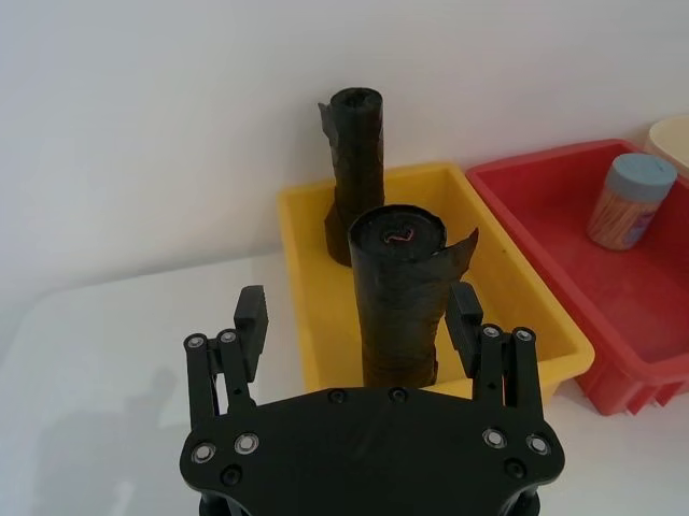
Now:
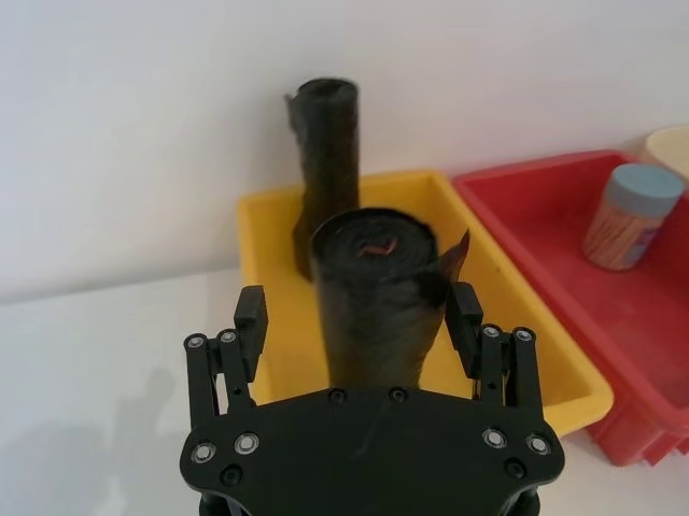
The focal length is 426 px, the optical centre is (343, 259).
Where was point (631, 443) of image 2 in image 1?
[614, 394]
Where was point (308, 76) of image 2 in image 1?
[339, 86]
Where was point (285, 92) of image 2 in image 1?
[319, 101]
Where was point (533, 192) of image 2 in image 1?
[541, 181]
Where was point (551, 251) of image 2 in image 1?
[558, 233]
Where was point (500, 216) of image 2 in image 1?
[511, 203]
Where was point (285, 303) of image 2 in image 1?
[320, 283]
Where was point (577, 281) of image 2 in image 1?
[580, 260]
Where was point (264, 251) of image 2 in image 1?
[300, 237]
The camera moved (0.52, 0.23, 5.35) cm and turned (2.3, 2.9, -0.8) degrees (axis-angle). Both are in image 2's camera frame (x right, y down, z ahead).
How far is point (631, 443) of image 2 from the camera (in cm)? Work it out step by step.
Same point in image 1: (614, 394)
Lens distortion: small
Without the rotation = (614, 394) rotated by (-2.3, -2.9, 0.8) degrees = (586, 412)
Disparity in x = 586 - 631 = -45 px
Pixels from centre = 586 - 343 = 243 px
Depth = (focal length * move right - pixels from centre * move ahead) / disparity = (426 * 0.52 - 243 * 5.35) / (-45) = (221.52 - 1300.05) / (-45) = -1078.53 / (-45) = 24.0 cm
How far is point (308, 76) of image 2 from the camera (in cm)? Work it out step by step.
Same point in image 1: (339, 86)
Lens distortion: small
Without the rotation = (339, 86) rotated by (-2.3, -2.9, 0.8) degrees = (320, 105)
Disparity in y = 105 - 76 = 29 px
Pixels from centre = 105 - 259 = -154 px
Depth = (focal length * move down - pixels from centre * move ahead) / disparity = (426 * 0.23 - (-154) * 5.35) / 29 = (97.98 - (-823.9)) / 29 = 921.88 / 29 = 31.8 cm
